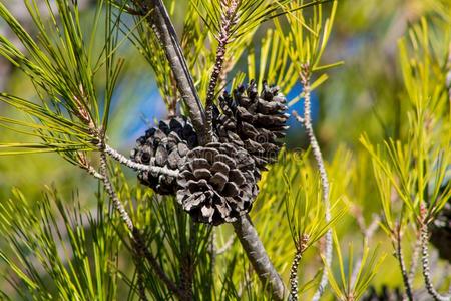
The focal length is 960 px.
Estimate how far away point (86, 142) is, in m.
0.667
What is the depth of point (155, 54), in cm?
79.1
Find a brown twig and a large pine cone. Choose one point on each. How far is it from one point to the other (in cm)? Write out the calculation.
Brown twig: at (132, 229), depth ≈ 75.4 cm
Large pine cone: at (254, 121), depth ≈ 70.5 cm
Gap across the image ≈ 12.6 cm
Depth gap = 75.4 - 70.5 = 4.9 cm
Total distance = √(gap across the image² + depth gap²) = √(12.6² + 4.9²) = 13.5 cm
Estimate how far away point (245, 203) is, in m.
0.674
